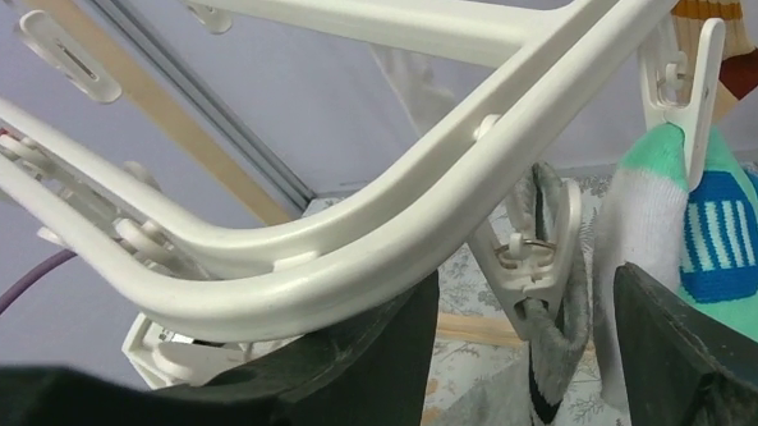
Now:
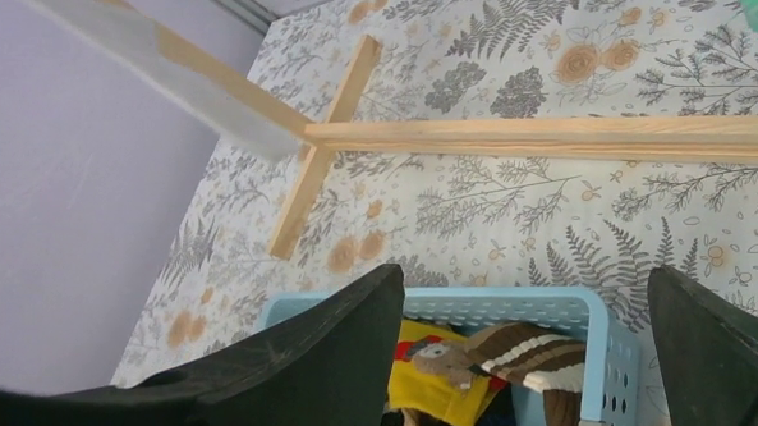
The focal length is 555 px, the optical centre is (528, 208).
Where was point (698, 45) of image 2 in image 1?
hidden
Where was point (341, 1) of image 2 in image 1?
hidden
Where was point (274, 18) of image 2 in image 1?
[312, 196]
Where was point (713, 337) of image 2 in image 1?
on the gripper
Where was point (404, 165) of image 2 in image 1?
[459, 351]
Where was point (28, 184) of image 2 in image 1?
[74, 329]
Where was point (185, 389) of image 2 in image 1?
on the gripper
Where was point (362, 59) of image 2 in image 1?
hidden
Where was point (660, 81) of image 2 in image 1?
hidden
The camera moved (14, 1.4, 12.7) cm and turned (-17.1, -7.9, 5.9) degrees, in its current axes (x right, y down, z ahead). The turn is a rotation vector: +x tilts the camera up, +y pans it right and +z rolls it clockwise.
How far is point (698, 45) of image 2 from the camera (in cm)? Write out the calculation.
Same point in image 1: hidden, so can't triangulate
Estimated depth ≈ 40.9 cm
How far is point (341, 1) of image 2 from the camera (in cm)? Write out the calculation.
Same point in image 1: hidden, so can't triangulate
Estimated depth ≈ 75.9 cm
